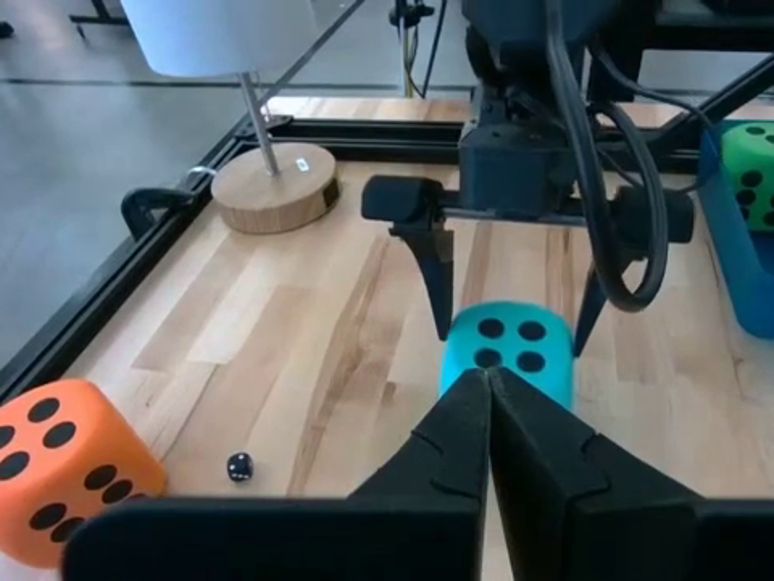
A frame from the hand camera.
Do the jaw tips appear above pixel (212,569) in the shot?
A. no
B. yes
B
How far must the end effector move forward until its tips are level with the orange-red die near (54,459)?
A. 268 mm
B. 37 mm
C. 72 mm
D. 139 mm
D
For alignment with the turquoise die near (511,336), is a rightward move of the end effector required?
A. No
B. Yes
B
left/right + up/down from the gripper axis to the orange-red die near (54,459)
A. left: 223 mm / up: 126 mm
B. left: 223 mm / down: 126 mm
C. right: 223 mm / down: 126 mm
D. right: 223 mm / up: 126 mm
B
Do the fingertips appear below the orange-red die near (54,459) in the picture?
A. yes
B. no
B
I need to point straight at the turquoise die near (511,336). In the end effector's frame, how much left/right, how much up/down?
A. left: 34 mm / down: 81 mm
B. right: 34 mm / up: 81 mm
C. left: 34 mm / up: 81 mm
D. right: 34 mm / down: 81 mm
D
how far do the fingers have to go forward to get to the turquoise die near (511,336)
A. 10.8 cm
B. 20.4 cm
B
